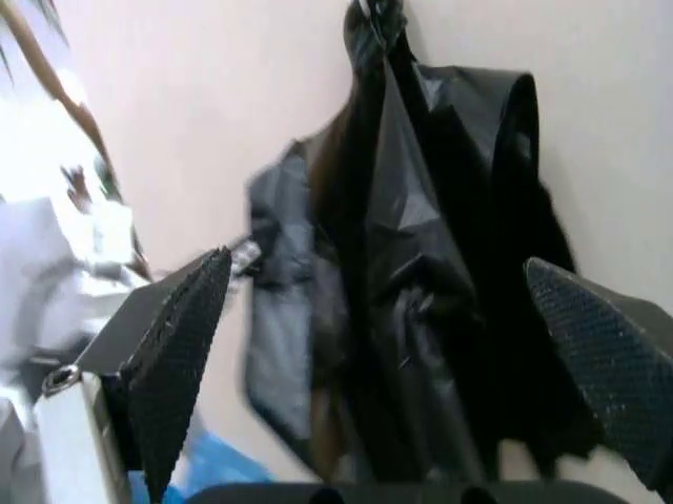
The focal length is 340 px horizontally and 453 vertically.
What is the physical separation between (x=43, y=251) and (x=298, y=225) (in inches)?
45.57

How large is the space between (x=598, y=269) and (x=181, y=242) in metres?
0.600

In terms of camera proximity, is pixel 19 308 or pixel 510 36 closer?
pixel 510 36

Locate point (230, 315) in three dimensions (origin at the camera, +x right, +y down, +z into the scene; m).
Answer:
(-0.181, 0.080, 0.599)

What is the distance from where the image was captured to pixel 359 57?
1.096ft

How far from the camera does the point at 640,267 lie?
1.030 ft

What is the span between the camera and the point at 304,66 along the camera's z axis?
0.424 m

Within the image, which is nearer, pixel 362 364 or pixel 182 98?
pixel 362 364

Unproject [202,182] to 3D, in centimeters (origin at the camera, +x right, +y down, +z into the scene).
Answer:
(-21.3, -8.9, 55.1)

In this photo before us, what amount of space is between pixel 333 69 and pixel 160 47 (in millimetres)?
305

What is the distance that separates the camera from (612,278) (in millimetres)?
326

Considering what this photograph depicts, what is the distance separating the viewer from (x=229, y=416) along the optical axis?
2.182 ft

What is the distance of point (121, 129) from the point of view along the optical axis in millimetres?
609

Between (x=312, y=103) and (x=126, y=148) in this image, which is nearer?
(x=312, y=103)

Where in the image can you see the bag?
(421, 242)

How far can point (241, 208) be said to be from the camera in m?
0.527

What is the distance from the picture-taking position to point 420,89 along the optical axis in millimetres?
307

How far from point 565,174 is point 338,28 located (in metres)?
0.266
